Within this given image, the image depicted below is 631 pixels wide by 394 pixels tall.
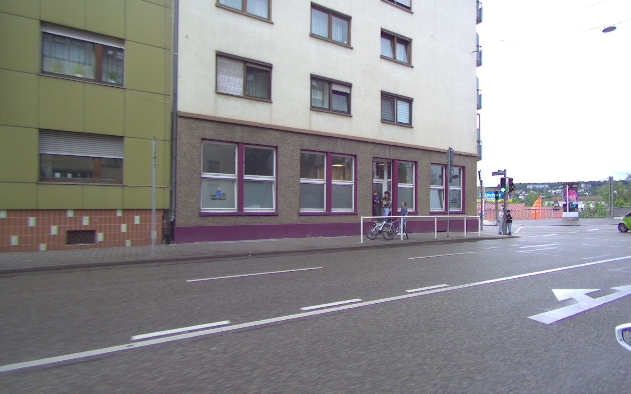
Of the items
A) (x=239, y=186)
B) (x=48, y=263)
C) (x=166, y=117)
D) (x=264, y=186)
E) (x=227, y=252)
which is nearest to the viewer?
(x=48, y=263)

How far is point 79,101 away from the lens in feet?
32.4

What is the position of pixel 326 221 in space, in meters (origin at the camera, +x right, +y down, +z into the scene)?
(0.36, 0.96, 14.36)

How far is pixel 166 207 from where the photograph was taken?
11252mm

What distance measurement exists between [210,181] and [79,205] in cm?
407

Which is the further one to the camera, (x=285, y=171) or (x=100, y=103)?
(x=285, y=171)

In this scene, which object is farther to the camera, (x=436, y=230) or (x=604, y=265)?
(x=436, y=230)

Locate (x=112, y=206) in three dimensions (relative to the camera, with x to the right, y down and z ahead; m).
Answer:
(-6.56, 0.23, 10.35)

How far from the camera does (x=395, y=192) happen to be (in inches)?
650

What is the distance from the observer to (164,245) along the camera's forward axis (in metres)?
10.3

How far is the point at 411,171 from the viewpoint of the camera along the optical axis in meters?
17.4

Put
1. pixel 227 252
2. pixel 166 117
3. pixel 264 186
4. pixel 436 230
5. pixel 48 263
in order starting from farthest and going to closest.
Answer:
pixel 436 230 > pixel 264 186 > pixel 166 117 > pixel 227 252 > pixel 48 263

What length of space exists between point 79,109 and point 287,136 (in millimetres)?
6952

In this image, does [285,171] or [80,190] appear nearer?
[80,190]

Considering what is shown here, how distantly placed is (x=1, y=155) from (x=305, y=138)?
969cm

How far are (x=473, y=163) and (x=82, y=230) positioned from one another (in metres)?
19.8

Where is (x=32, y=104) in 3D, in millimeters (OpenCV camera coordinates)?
(-8217, -2611, 9313)

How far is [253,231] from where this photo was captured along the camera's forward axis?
12.6 m

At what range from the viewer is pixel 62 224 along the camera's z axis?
9714 mm

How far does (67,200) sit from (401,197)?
14.0 meters

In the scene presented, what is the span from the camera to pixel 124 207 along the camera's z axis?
1051 centimetres

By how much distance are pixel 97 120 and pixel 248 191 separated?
5.38 metres

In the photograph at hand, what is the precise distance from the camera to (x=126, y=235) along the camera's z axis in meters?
10.6
